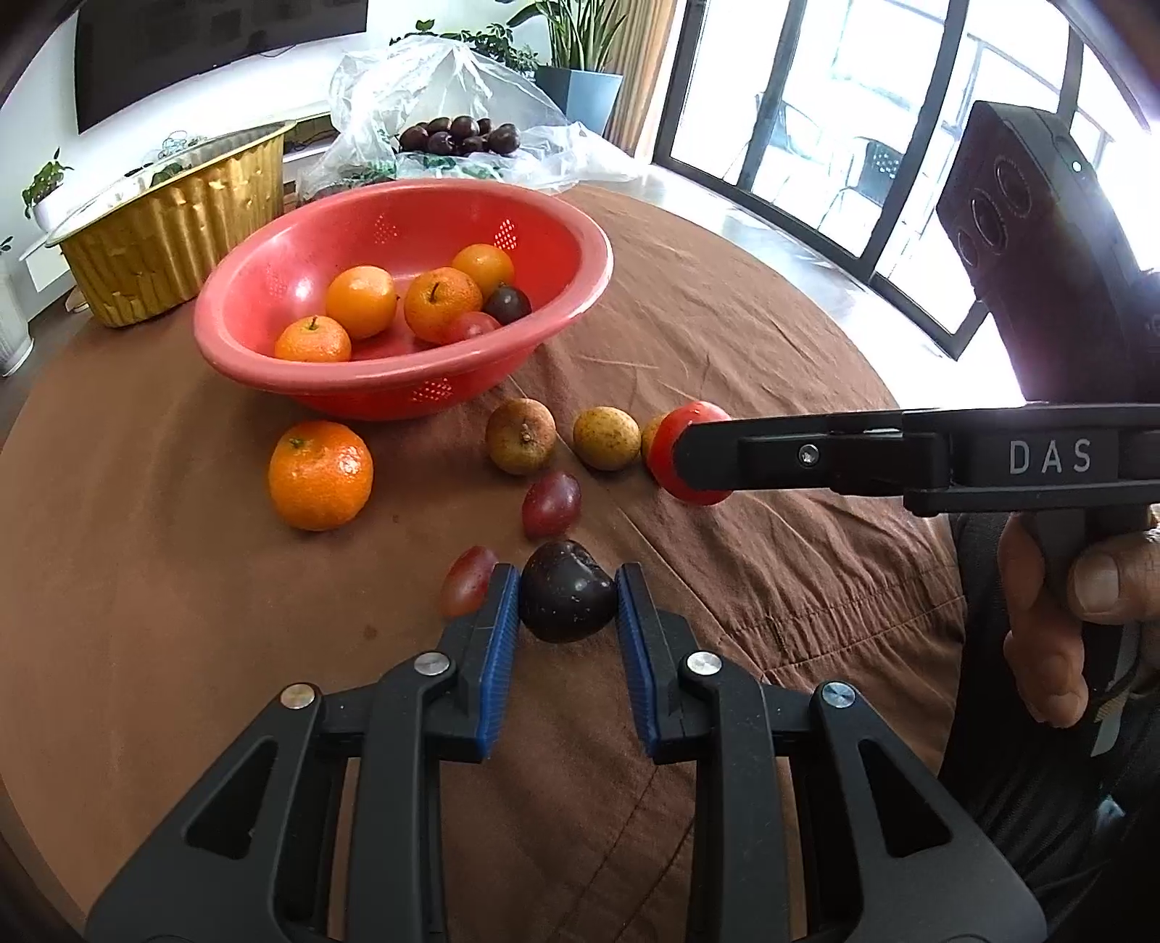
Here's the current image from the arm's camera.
Compared with 0.063 metres, is the dark plum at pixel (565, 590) narrower? Return a boolean.
True
To be placed on the dark plum, does the red bowl at pixel (404, 227) have to go down or up in the frame?
Down
Which way must the red bowl at pixel (404, 227) move to be centred horizontally in the photo, right or left?
Right
Seen from the camera, does the red bowl at pixel (404, 227) appear farther or closer than the dark plum?
Farther
